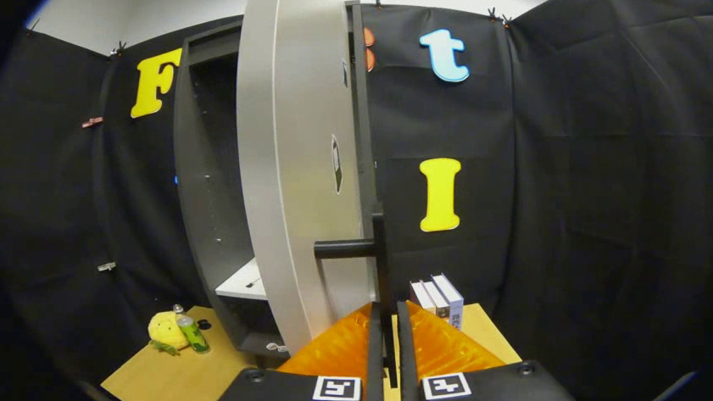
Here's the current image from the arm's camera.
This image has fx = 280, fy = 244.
Work out how far the pale flat shelf near (245,281) is from the camera's viewpoint. (Unit: mm) No need to be exact. Estimated at 543 millimetres.
What's the depth to the spot at (528,37) (mm)? No need to be exact. Roughly 776 millimetres from the viewpoint.
I want to know how far the spot at (431,236) is from the camera. (Unit: mm) No need to be exact. Roughly 1079 millimetres.
Is the spot at (172,249) less than 300 millimetres away from where the picture was taken? No.
dist the spot at (377,119) to the pale flat shelf near (245,281) (mm)? No need to be exact. They're about 752 millimetres apart.
How far off is the spot at (491,27) from whoever took this picture (mm)? No need to be exact. Roughly 902 millimetres from the viewpoint.
Determine the distance from the spot at (491,27) to the spot at (172,249). (Unit: mm) No need to be exact. Somewhere around 1687 millimetres.
